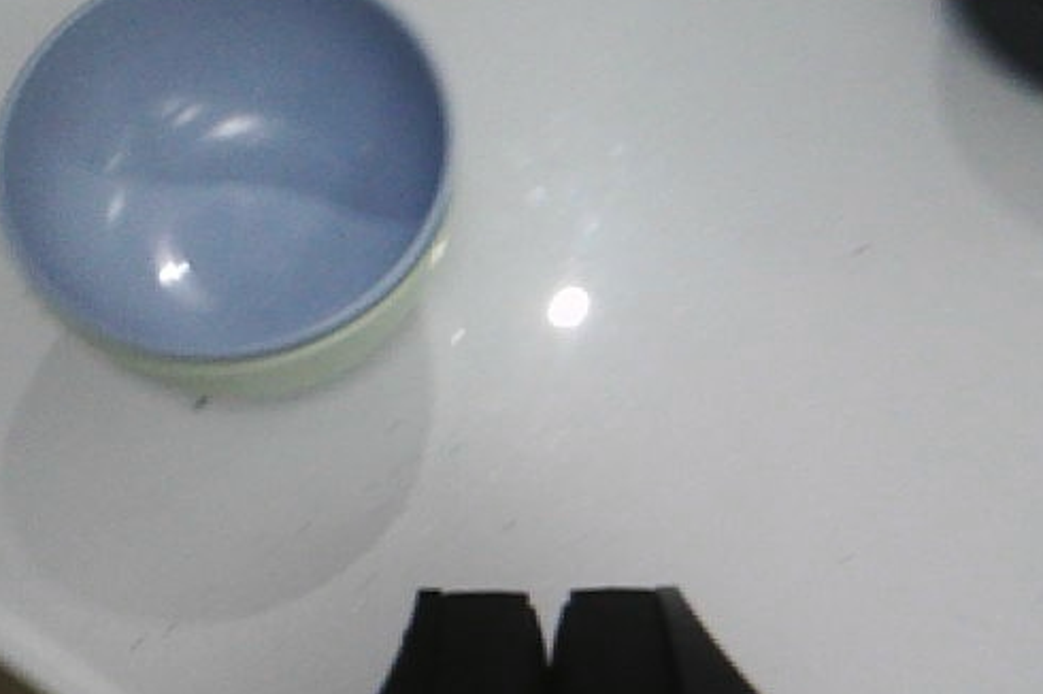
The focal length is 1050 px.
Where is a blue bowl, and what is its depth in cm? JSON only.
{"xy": [222, 143], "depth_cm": 37.1}
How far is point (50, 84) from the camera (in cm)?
32.5
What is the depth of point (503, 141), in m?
0.421
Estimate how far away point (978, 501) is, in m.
0.354
